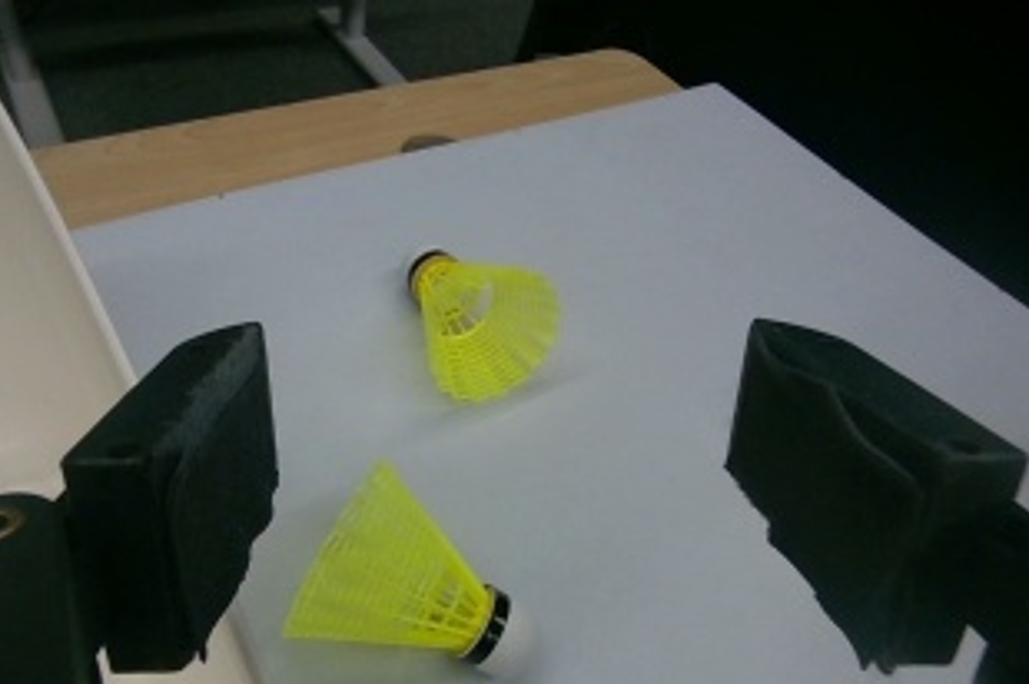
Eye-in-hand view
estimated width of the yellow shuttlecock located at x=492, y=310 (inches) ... 2.4
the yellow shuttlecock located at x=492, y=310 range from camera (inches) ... 13.0
